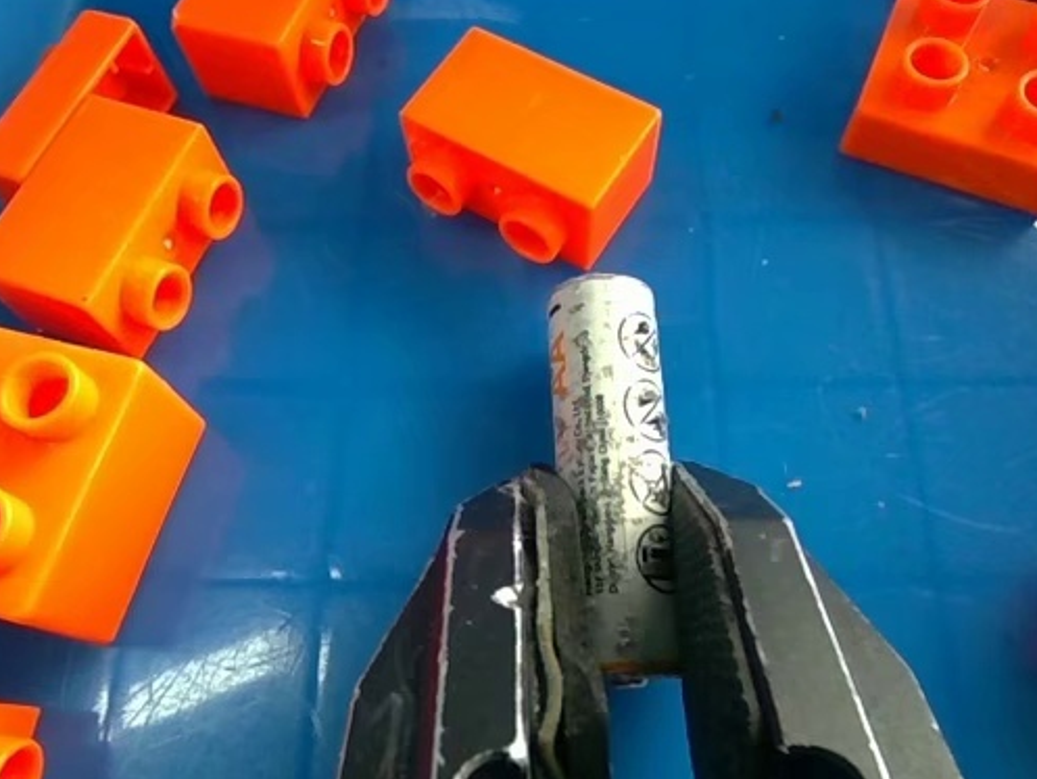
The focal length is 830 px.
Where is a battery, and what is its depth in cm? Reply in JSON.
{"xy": [608, 406], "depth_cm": 9.8}
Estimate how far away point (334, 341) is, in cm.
11.8
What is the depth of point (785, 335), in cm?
11.6
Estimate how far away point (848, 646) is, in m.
0.065
